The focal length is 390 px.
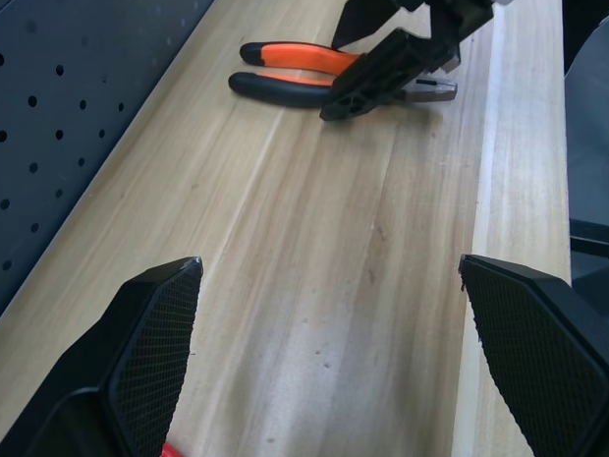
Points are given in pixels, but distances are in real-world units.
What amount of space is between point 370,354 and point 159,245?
0.439 feet

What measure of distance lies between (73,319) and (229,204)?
0.349 ft

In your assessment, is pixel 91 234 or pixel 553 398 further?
pixel 91 234

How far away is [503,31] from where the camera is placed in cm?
31.2

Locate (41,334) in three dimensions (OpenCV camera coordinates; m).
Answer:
(-0.140, 0.057, 0.203)

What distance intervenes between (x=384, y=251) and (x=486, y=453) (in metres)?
0.108

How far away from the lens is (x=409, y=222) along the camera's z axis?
0.231 meters

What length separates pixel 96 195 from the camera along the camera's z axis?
24.5cm

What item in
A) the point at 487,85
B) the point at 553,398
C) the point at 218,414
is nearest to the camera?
the point at 553,398

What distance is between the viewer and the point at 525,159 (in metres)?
0.253

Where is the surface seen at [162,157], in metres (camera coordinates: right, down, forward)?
(-0.095, -0.047, 0.258)

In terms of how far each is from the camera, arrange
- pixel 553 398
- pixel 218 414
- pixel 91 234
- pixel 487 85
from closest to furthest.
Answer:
pixel 553 398 → pixel 218 414 → pixel 91 234 → pixel 487 85

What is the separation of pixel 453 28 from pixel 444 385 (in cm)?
18.7

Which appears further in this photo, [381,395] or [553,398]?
[381,395]

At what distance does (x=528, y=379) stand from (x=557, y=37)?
0.335m

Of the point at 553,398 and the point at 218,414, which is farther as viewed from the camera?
the point at 218,414

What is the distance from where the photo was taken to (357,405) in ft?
0.600

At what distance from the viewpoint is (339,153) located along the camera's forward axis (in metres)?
0.256

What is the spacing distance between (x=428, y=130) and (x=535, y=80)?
0.327ft

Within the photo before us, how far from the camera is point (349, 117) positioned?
9.92 inches

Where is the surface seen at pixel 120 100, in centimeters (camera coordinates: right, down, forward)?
(-12.6, -8.8, 26.3)

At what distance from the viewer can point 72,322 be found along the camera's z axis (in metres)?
0.205

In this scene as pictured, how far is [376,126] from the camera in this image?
0.874 feet
